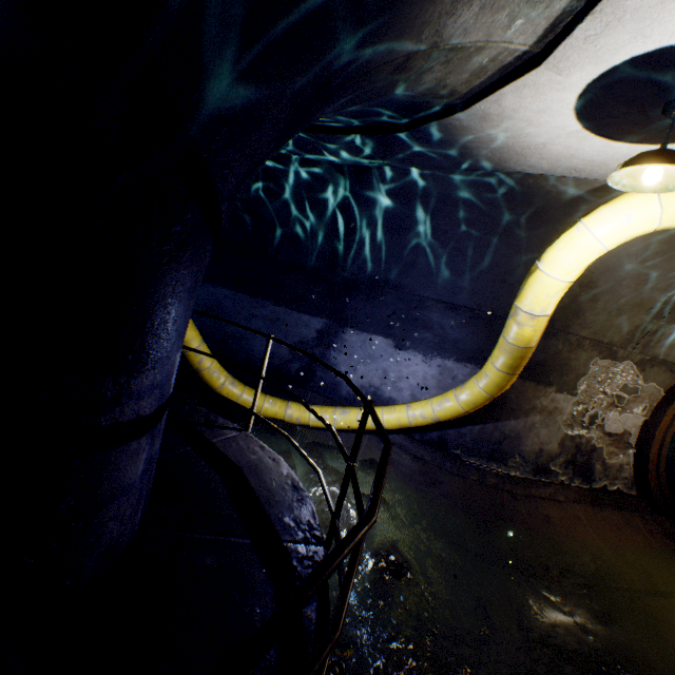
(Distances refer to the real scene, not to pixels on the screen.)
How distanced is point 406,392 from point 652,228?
411cm

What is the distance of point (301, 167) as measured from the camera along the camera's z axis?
18.2 feet

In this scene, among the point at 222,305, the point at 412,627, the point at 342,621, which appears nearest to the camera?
the point at 342,621

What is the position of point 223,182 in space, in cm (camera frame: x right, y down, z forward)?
(-62, -83, 182)

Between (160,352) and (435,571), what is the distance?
13.5 ft

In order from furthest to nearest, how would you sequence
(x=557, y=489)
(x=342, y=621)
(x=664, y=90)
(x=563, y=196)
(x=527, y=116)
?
(x=557, y=489) > (x=563, y=196) > (x=527, y=116) > (x=664, y=90) > (x=342, y=621)

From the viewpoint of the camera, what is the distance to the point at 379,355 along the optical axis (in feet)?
21.6

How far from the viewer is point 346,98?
238cm

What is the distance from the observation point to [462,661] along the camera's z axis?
3053mm

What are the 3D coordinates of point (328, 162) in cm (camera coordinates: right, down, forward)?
(-14, -271, 523)

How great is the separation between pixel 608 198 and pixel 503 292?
176 centimetres

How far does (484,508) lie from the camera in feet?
17.3

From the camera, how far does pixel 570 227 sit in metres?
3.44

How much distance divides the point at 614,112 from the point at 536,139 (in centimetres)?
65

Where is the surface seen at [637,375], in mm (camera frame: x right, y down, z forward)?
(5057, 649, 5688)

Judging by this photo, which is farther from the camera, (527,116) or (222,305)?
(222,305)

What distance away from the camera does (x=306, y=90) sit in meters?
1.84

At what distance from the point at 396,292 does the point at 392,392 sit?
190cm

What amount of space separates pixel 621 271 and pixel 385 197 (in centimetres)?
348

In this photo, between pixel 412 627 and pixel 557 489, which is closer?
pixel 412 627

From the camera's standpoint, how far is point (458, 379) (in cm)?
580

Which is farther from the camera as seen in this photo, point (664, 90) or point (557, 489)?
point (557, 489)

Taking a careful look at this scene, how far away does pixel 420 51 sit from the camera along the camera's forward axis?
2.12m
